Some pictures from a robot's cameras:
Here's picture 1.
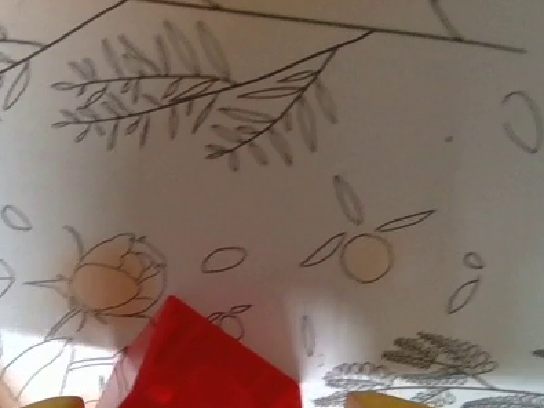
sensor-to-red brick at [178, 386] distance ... 8 cm
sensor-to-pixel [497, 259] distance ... 10 cm
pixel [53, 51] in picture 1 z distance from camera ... 9 cm
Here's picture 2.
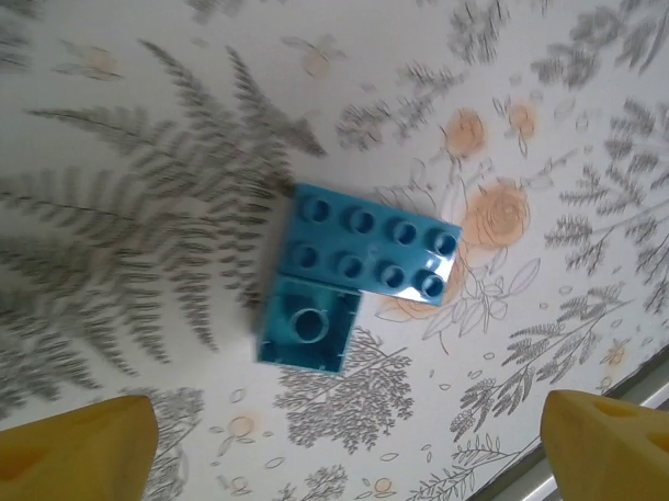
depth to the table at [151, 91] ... 15 cm
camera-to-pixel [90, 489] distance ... 7 cm
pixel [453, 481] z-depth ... 20 cm
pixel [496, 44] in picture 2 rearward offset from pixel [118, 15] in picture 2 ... 3 cm
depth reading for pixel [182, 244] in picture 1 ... 10 cm
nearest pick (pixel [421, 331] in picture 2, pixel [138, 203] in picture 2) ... pixel [138, 203] in picture 2
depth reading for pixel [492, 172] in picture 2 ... 18 cm
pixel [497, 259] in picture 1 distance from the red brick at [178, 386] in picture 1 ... 6 cm
